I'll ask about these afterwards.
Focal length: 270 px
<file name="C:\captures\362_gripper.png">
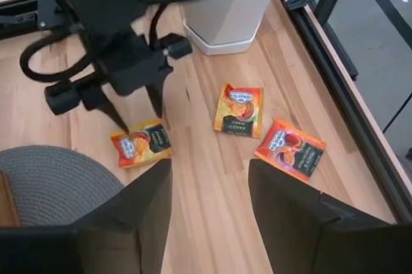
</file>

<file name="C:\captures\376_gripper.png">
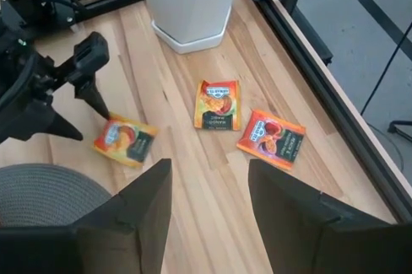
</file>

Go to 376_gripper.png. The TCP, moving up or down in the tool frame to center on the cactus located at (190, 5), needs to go 75 millimetres up.
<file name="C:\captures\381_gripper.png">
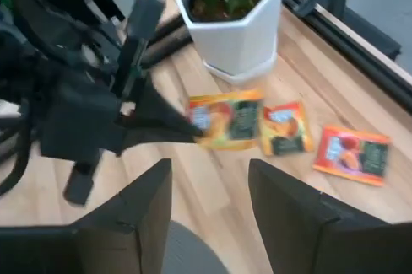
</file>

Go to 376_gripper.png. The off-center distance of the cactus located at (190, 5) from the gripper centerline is 7 millimetres to the left.
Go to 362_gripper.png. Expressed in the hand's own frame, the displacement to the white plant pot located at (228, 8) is 41 millimetres to the right, 71 millimetres up and 280 millimetres forward.
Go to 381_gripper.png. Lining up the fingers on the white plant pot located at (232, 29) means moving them 45 millimetres to the right and 45 millimetres up.
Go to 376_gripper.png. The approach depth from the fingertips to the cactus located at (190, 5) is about 281 millimetres.
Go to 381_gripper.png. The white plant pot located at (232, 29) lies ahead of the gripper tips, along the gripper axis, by 264 millimetres.
